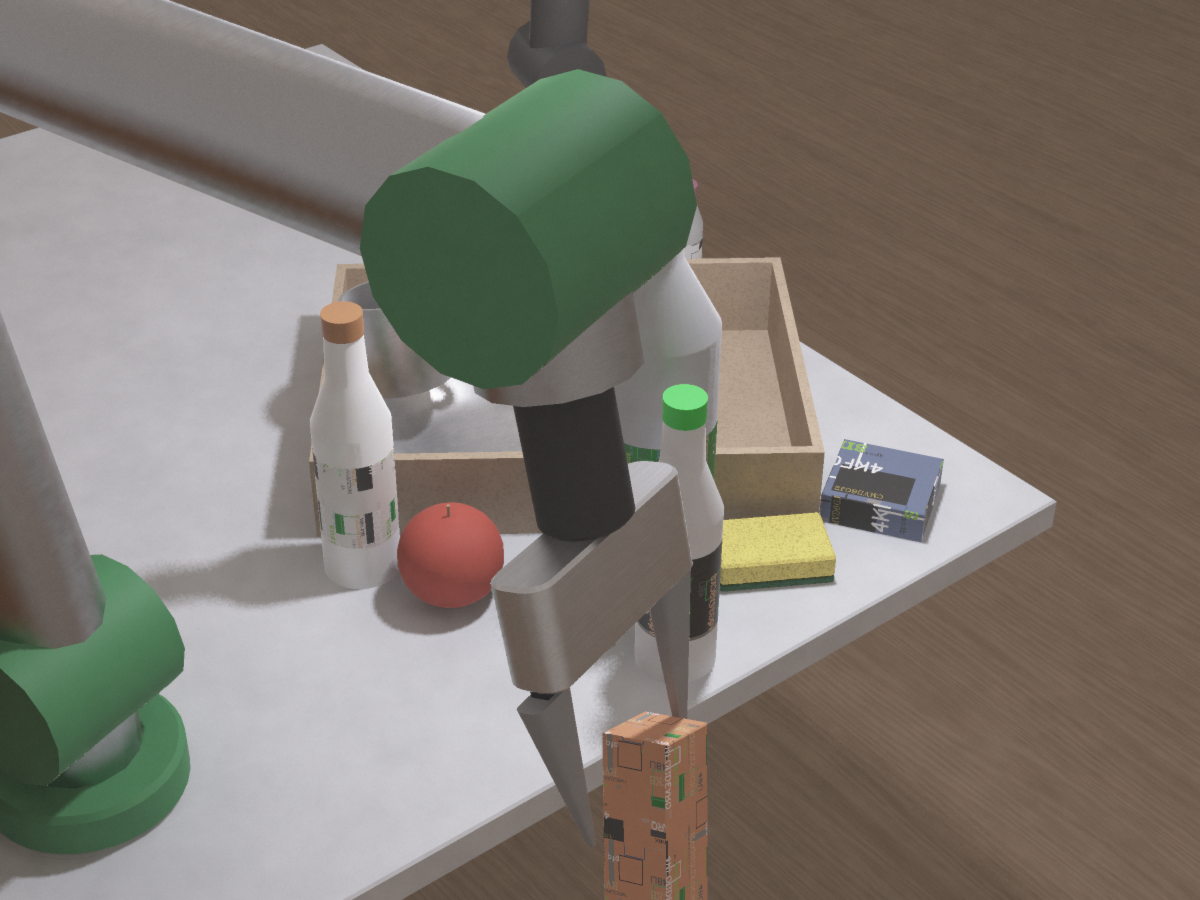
distance from camera to the sponge at pixel <776, 552>	147 centimetres
more remote of pixel <490, 658> and pixel <1022, 187>	Pixel <1022, 187>
line length the bottle at pixel <353, 459> to the sponge at pixel <776, 552>	33 centimetres
the bottle at pixel <353, 459> camera depth	139 centimetres
deeper of the box at pixel <881, 490> and pixel <1087, 602>	Pixel <1087, 602>
pixel <146, 712> vs pixel <579, 889> closest	Pixel <146, 712>
